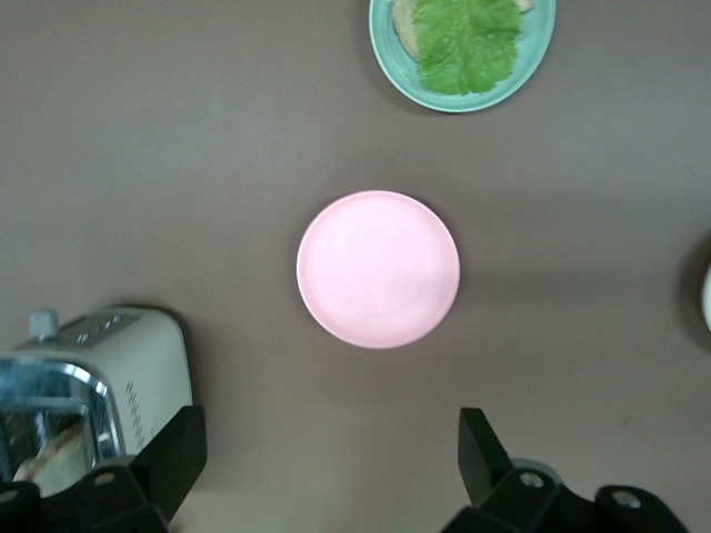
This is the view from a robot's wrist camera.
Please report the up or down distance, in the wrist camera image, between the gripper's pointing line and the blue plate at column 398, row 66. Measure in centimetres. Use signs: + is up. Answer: 26.6
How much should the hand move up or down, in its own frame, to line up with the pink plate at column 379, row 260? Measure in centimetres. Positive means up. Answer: 4.2
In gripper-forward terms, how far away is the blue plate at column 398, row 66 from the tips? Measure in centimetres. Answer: 34.7
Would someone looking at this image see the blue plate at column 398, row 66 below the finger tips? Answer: no
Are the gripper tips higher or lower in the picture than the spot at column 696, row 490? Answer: higher
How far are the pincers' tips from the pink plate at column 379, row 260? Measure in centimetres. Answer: 39.1
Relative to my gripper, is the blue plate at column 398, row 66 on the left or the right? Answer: right
